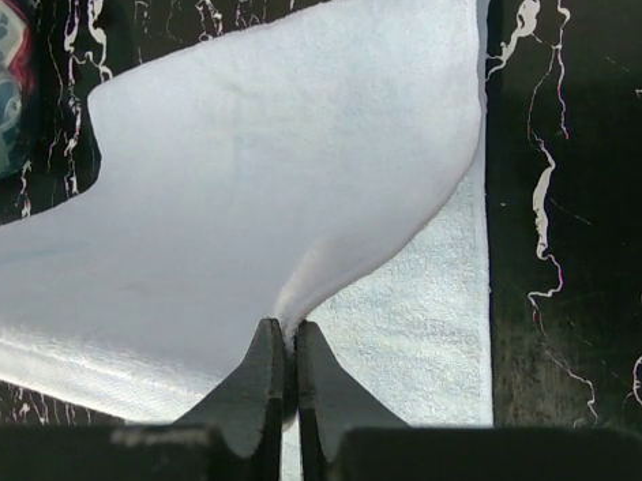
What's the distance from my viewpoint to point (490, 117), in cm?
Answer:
30.4 centimeters.
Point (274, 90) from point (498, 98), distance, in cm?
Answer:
14.9 centimeters.
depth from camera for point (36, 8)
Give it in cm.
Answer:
54.3 centimeters.
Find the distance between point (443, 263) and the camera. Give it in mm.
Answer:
316 millimeters.
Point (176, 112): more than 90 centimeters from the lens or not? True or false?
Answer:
False.
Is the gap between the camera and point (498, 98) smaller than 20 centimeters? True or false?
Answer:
False.
